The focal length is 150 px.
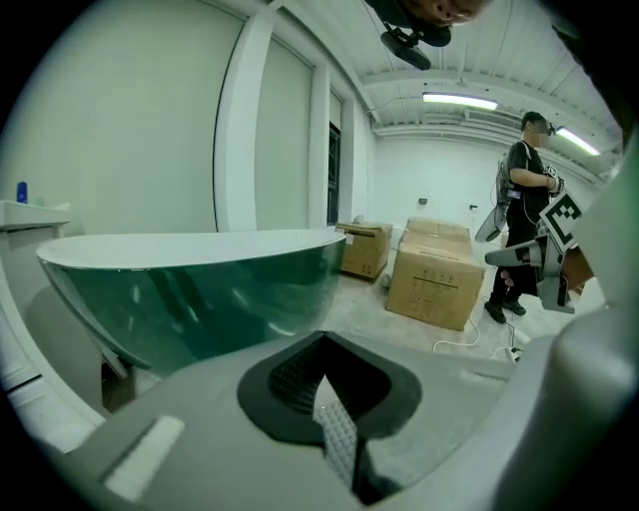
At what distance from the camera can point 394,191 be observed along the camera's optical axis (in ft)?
9.148

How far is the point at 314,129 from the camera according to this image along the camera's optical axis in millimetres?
1306

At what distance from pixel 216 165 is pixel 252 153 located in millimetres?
241

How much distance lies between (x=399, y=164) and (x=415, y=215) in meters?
1.103

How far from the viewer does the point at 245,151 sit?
0.764 metres

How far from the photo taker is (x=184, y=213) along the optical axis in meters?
0.690

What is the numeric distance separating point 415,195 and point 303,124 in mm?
2514

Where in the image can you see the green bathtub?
(200,284)

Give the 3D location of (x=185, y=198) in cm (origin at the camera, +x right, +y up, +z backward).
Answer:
(-77.8, 34.0, -67.5)

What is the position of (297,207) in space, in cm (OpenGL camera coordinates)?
(-21.6, 48.9, -144.7)

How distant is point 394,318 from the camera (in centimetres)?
89.0

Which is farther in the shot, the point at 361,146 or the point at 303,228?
the point at 361,146

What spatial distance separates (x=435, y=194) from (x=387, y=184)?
0.991 meters

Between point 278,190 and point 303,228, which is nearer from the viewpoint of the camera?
point 278,190

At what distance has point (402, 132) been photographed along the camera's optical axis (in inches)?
86.87

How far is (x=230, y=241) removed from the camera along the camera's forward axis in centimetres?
74.2

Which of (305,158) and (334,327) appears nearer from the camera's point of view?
(334,327)

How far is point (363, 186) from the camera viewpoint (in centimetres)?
239.1
